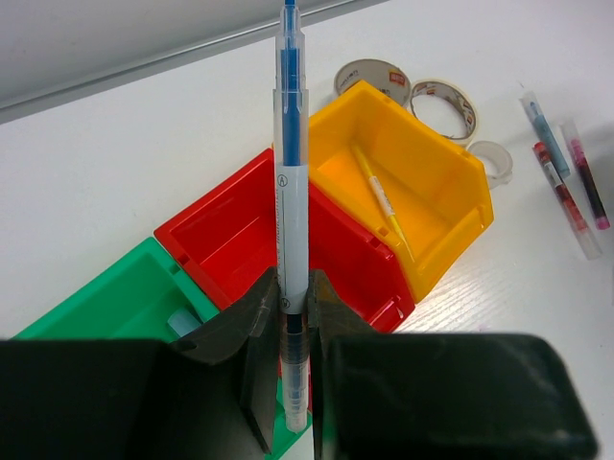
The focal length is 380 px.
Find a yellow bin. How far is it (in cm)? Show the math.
Location: (432, 179)
Endpoints: (335, 101), (464, 250)
Size in the image = sqrt((464 - 335)^2 + (250 - 101)^2) = 197 px
Actual size: about 17.9 cm
Distance from the camera = focal length * actual size / size in the image = 380 * 17.9 / 197 = 34.5 cm
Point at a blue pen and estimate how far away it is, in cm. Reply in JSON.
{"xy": [530, 101], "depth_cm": 45.6}
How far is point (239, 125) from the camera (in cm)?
42.5
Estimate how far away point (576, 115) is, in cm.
45.0
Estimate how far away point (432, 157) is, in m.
0.342
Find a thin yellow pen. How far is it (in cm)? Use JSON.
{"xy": [378, 191], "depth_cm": 38.2}
